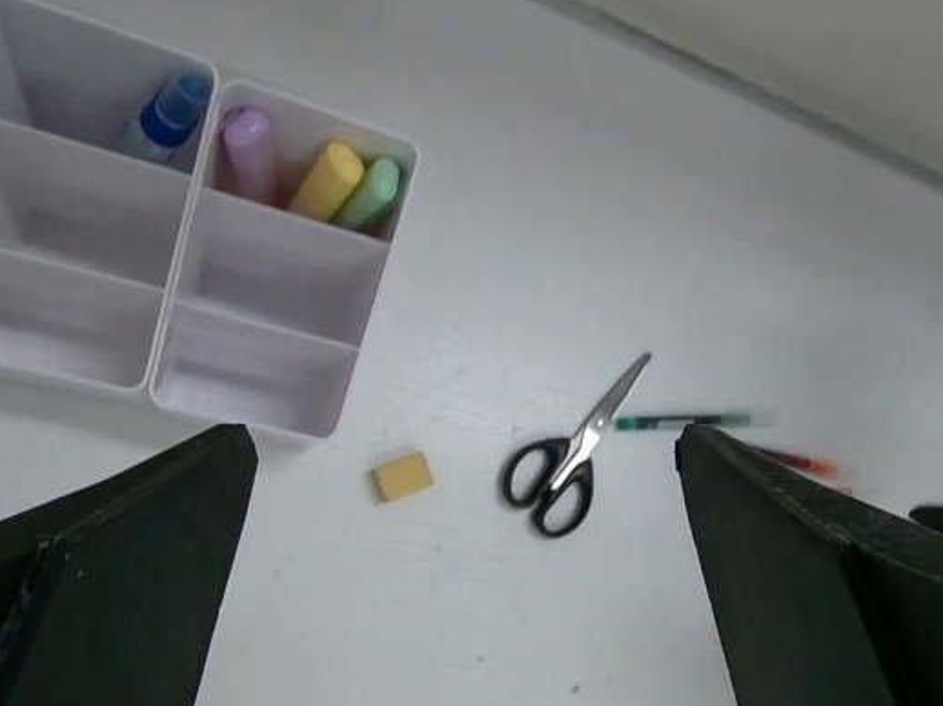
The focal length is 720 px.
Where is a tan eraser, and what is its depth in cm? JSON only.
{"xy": [405, 477], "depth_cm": 44.0}
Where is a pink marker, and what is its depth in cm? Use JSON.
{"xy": [246, 128], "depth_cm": 33.4}
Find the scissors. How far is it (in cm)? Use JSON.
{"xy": [567, 468], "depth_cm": 48.4}
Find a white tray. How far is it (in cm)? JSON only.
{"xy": [252, 286], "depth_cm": 42.6}
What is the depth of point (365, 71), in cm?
49.3
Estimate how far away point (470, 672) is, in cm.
44.3
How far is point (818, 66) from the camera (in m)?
0.601
